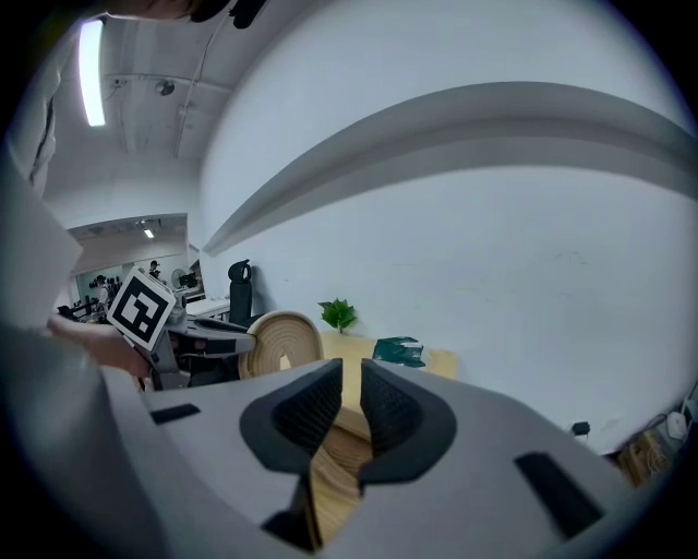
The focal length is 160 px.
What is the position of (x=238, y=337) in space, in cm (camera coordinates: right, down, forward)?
(-15.5, 8.1, 19.5)

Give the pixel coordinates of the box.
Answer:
(344, 442)

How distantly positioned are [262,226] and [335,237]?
2.282 feet

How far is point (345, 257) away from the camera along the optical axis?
0.688m

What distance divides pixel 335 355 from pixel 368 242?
0.457 m

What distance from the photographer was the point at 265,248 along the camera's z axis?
42.55 inches

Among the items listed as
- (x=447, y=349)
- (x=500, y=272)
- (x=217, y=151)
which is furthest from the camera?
(x=217, y=151)

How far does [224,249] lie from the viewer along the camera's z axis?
1.742m

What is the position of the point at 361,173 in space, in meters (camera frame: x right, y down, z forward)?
(0.042, -0.408, 0.566)

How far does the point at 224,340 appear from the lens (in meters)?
0.177

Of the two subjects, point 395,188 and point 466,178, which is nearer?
point 466,178

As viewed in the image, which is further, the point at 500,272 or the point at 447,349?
the point at 447,349

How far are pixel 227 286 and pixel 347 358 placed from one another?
2112 millimetres

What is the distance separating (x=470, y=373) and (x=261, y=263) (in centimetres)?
138.3

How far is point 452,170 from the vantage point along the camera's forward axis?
0.398 m

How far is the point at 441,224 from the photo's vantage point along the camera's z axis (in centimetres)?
45.5

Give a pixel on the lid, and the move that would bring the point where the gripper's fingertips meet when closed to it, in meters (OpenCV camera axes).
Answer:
(281, 344), offset (-0.111, 0.059, 0.154)

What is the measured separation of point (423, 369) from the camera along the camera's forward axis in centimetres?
42.2

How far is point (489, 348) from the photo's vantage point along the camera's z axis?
0.422m
